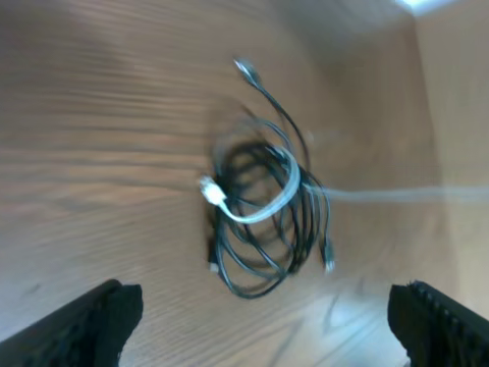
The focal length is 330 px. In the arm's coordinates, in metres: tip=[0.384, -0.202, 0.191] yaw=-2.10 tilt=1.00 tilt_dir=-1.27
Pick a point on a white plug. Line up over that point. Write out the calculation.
White plug: pixel (214, 194)
Where the gripper would land: (60, 271)
Gap right in the picture ≈ 0.126 m
Gap up in the picture ≈ 0.071 m
Picture right, in the arm's axes = (cos(yaw), sin(yaw)) = (cos(-2.10), sin(-2.10)) = (-0.505, -0.863)
Picture up, in the arm's axes = (-sin(yaw), cos(yaw)) = (0.863, -0.505)
Move = gap right × picture right + gap up × picture up = 0.126 × (-0.505, -0.863) + 0.071 × (0.863, -0.505) = (-0.002, -0.145) m
New position = tip + move = (0.384, -0.202) + (-0.002, -0.145) = (0.382, -0.347) m
Length of the move = √((-0.002)² + (-0.145)²) = 0.145 m
Lined up to begin with (within 0.02 m)? 0.145 ≥ 0.02, so no
